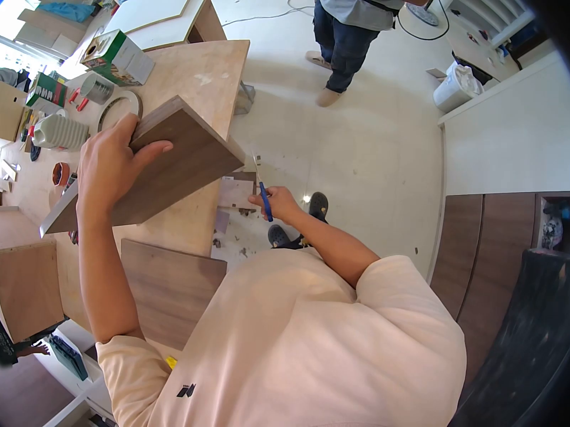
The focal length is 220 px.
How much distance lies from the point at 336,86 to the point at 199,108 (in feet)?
3.145

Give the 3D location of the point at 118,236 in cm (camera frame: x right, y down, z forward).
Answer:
(-54.3, 7.5, 56.6)

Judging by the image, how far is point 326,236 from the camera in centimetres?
45.1

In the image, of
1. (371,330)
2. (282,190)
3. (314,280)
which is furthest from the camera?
(282,190)

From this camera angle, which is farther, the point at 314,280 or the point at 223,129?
the point at 223,129

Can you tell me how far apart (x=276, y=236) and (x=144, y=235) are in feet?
2.806

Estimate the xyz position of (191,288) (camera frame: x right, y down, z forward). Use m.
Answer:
(-0.258, 0.210, 0.549)

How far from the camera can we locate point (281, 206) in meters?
0.511

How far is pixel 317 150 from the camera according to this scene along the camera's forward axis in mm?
1335

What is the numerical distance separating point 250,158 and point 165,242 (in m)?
0.925

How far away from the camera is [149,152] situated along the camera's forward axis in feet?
0.736

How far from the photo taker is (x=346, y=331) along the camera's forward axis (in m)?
0.206

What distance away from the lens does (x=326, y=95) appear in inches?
49.32

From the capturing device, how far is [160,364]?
217 millimetres

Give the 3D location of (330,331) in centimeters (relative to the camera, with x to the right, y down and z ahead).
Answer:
(5.2, 12.9, 21.4)

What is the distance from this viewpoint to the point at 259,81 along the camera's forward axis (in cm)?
134.2

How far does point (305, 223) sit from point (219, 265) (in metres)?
0.258

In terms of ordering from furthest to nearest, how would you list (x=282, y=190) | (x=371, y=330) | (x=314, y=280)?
(x=282, y=190) → (x=314, y=280) → (x=371, y=330)

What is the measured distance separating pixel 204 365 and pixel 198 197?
0.441m

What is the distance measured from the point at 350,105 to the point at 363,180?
520 mm

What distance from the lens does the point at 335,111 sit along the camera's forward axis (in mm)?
1306
